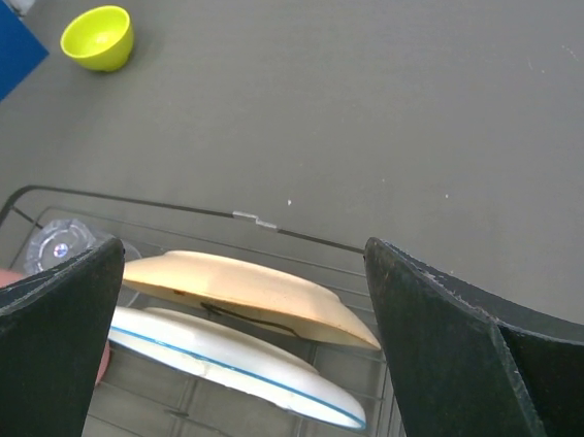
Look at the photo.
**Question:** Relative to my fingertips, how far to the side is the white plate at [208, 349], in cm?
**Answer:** Left: 1.9 cm

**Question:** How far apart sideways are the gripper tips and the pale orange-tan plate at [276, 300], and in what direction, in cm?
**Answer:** Right: 1.5 cm

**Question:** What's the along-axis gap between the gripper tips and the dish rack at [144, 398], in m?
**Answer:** 0.017 m

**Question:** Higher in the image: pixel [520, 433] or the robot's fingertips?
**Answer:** The robot's fingertips

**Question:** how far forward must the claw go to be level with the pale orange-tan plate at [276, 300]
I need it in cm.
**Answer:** 1.4 cm

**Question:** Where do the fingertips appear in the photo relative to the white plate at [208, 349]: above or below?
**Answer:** Above

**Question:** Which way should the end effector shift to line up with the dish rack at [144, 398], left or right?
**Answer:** Left

